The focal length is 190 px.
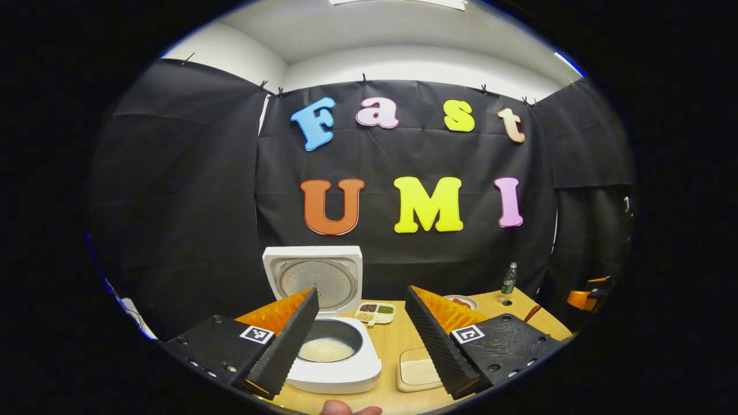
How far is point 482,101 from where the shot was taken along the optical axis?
0.751 m

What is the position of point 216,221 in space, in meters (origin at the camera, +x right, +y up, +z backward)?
(-0.672, -0.055, -0.608)

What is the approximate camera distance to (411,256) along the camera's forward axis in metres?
0.837

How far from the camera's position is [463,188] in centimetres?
81.2

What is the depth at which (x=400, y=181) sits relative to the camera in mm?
850

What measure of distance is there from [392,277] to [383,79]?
4.208 feet

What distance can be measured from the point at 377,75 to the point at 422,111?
1.400 ft

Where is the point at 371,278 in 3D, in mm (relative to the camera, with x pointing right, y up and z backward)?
(13, -377, -845)

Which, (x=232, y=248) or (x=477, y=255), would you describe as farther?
(x=477, y=255)

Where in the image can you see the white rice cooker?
[334, 357]

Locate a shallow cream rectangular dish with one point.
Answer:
(418, 372)

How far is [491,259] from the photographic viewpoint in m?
0.781

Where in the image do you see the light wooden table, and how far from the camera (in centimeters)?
(392,346), 42.6 centimeters

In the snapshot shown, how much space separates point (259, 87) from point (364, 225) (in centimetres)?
114.2

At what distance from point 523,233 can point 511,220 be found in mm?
123

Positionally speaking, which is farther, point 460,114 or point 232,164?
point 460,114

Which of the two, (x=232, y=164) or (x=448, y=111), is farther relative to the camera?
(x=448, y=111)

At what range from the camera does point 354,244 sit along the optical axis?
86.4 centimetres

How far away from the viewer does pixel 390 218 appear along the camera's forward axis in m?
0.857

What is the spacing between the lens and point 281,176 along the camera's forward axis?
866 mm
